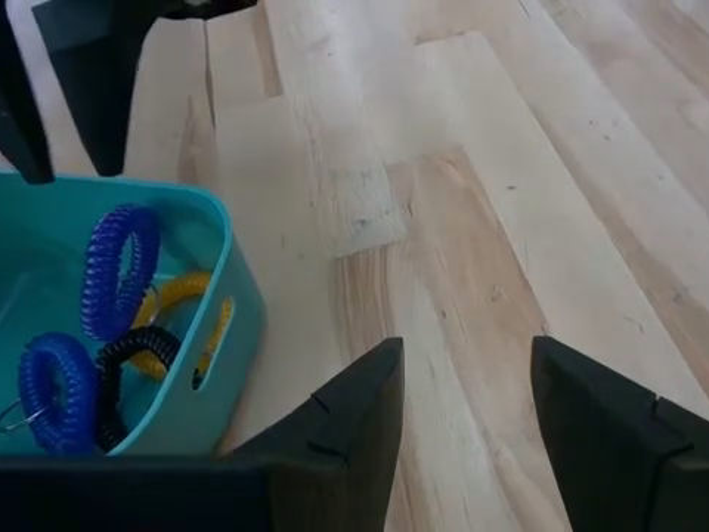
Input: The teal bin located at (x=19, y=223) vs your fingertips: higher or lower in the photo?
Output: The teal bin located at (x=19, y=223) is higher in the photo.
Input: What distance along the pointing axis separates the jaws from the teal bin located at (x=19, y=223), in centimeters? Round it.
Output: The fingertips would come level with the teal bin located at (x=19, y=223) after a forward move of 11 centimeters.
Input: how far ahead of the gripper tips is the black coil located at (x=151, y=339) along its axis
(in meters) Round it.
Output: The approach depth from the fingertips to the black coil located at (x=151, y=339) is about 0.06 meters.
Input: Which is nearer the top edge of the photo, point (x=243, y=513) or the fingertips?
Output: The fingertips are closer to the top edge than point (x=243, y=513).
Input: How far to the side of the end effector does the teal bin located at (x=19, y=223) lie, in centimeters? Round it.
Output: Lining my fingers up with the teal bin located at (x=19, y=223) takes a sideways move of 19 centimeters to the left.
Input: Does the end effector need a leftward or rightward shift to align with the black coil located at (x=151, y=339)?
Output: To center on the black coil located at (x=151, y=339), the arm must translate left.
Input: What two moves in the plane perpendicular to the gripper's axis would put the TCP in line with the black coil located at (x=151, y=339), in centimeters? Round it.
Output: The in-plane displacement from the gripper axis to the black coil located at (x=151, y=339) amounts to 12 centimeters to the left and 3 centimeters down.
